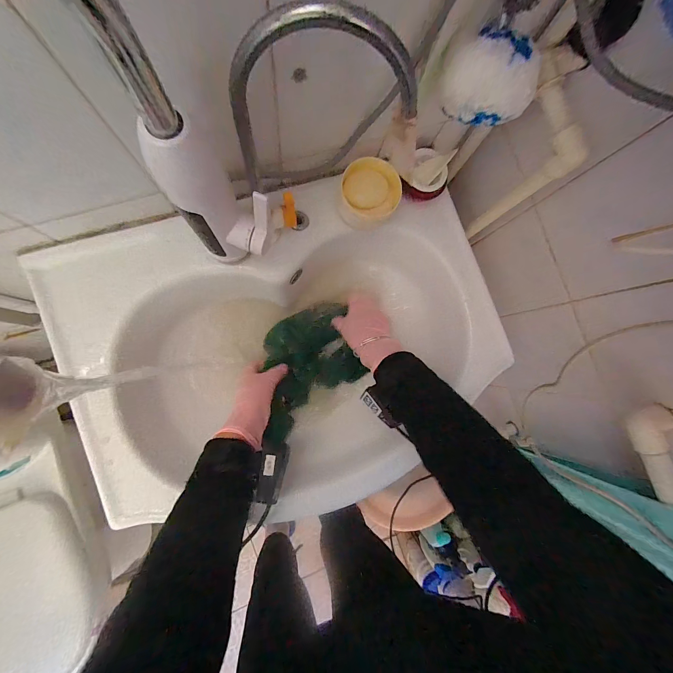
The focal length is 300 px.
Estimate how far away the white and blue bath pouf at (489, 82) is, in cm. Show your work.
Opposite edges: (439, 78), (538, 78)
Physical size ≈ 9.4 cm
Apparent size = 538 − 439 = 99 px
Depth = focal length × physical size / apparent size = 300 × 9.4 / 99 = 28.5 cm
